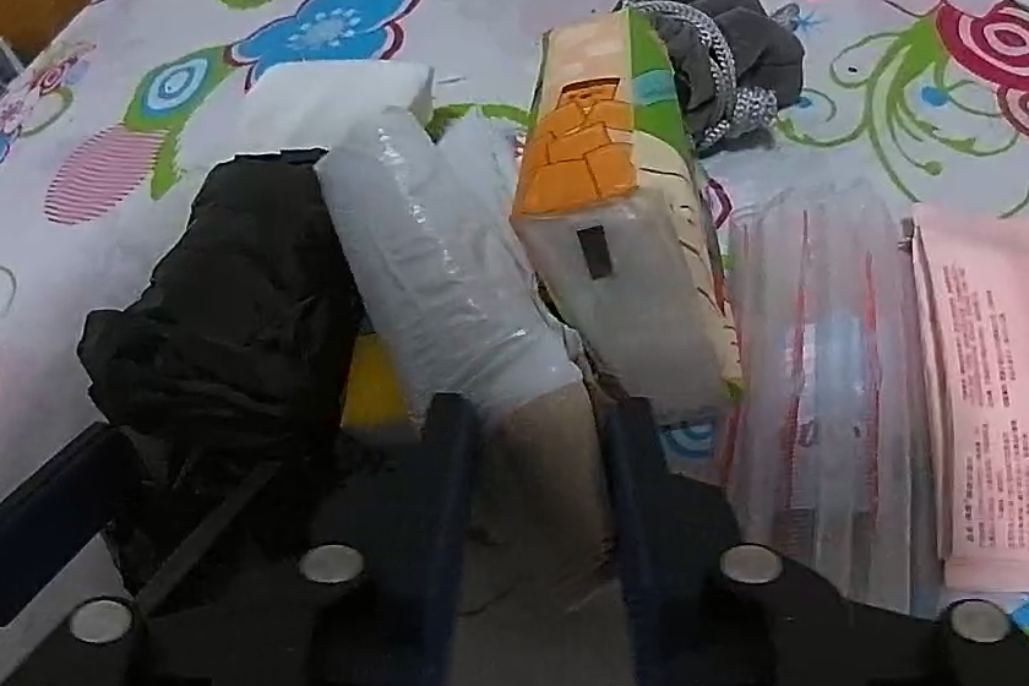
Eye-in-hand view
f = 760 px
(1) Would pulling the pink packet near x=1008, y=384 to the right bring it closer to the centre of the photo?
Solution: no
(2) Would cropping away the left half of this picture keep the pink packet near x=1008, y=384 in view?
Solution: yes
